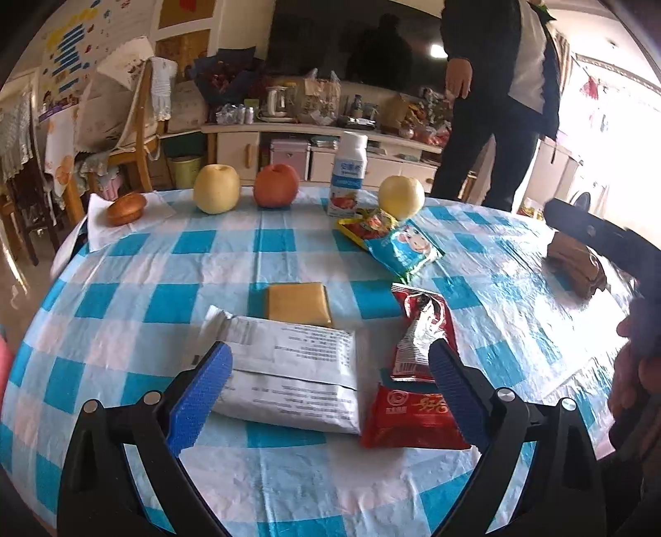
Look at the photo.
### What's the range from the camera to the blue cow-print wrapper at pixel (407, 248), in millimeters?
around 317 millimeters

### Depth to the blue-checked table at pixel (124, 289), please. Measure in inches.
around 9 inches

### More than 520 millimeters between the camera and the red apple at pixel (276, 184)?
no

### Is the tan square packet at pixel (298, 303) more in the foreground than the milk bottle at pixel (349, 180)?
yes

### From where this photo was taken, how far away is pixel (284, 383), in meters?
around 0.16 meters

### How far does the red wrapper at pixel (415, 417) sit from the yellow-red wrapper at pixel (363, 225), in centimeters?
around 25 centimeters

